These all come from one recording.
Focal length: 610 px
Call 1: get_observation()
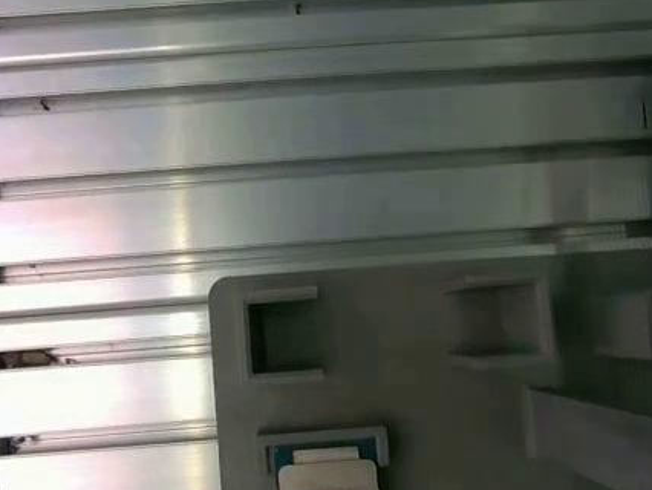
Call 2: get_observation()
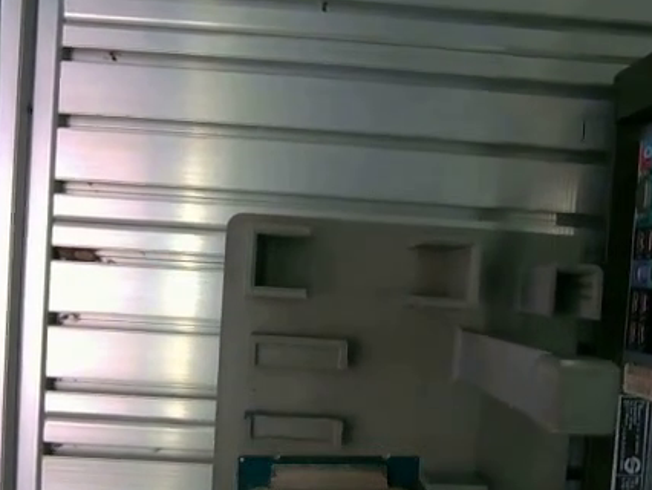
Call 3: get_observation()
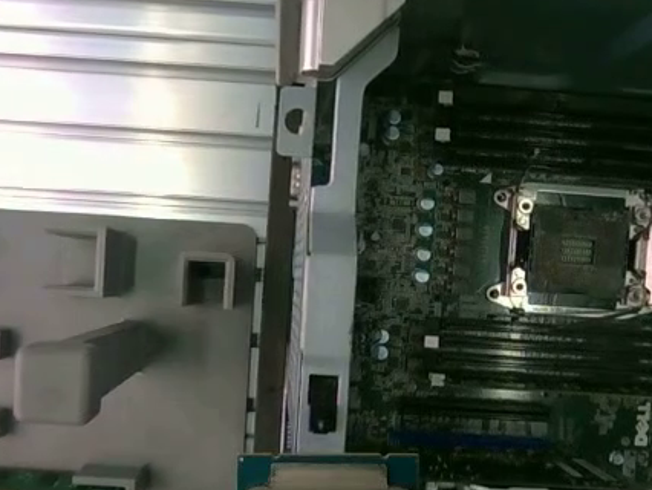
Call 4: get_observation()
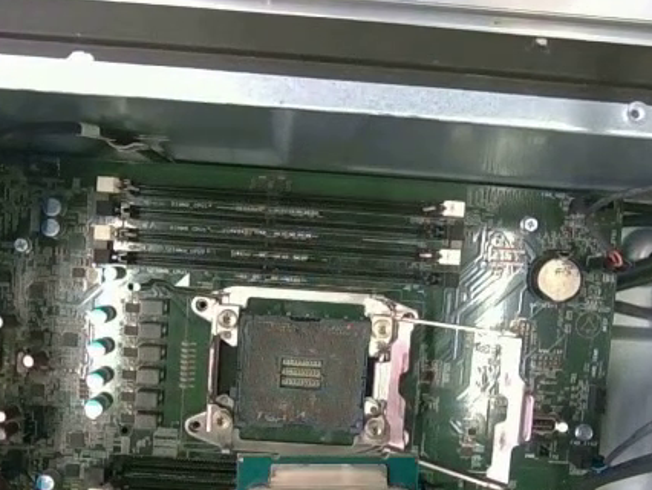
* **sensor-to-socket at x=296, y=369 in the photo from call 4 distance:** 27.3 cm.
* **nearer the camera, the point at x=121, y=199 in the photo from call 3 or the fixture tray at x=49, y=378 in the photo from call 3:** The fixture tray at x=49, y=378 in the photo from call 3.
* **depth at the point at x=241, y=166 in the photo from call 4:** 27.6 cm.
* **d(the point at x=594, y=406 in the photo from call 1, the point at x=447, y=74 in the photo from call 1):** 16.7 cm.
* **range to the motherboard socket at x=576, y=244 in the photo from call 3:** 36.2 cm.
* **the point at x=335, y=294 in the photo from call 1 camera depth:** 27.9 cm.
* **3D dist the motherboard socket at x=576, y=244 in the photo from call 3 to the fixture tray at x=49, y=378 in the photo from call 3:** 29.3 cm.
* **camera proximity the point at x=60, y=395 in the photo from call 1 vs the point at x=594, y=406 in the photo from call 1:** The point at x=594, y=406 in the photo from call 1.
